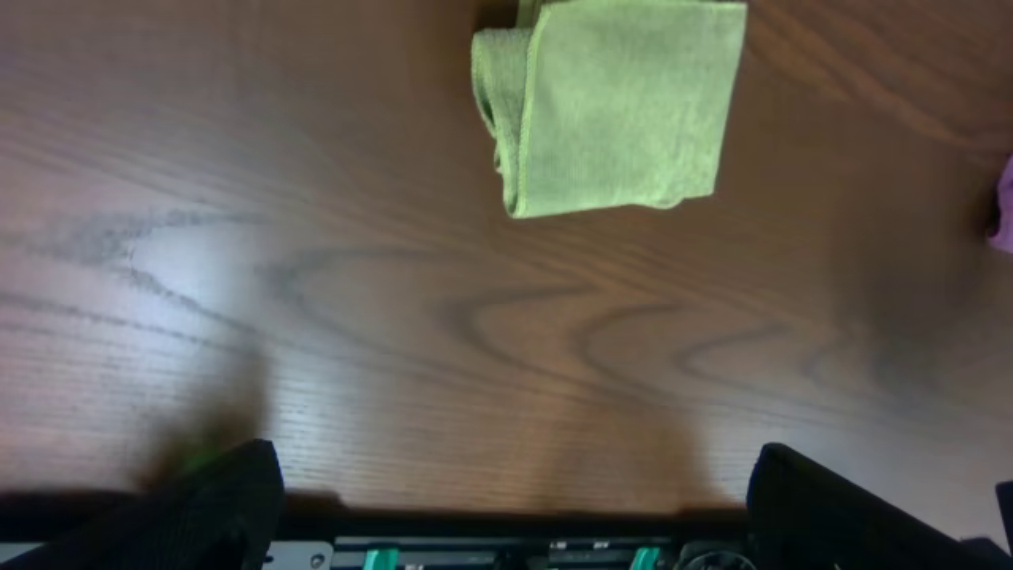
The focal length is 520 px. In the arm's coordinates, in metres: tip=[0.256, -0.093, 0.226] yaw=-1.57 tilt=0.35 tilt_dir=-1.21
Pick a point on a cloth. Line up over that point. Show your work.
Cloth: at (603, 84)
Where the gripper would land: (379, 215)
Gap right in the picture ~ 0.121 m
Gap up in the picture ~ 0.076 m
Picture right, in the arm's axes = (cos(yaw), sin(yaw)) = (cos(-1.57), sin(-1.57)) = (0.001, -1.000)
Picture up, in the arm's axes = (-sin(yaw), cos(yaw)) = (1.000, 0.001)
Move = gap right * picture right + gap up * picture up = 0.121 * (0.001, -1.000) + 0.076 * (1.000, 0.001) = (0.076, -0.121) m
Target = tip + move = (0.256, -0.093) + (0.076, -0.121) = (0.332, -0.214) m
Distance to move = sqrt(0.076**2 + (-0.121)**2) = 0.143 m
Already lined up (within 0.02 m)? 0.143 >= 0.02, so no
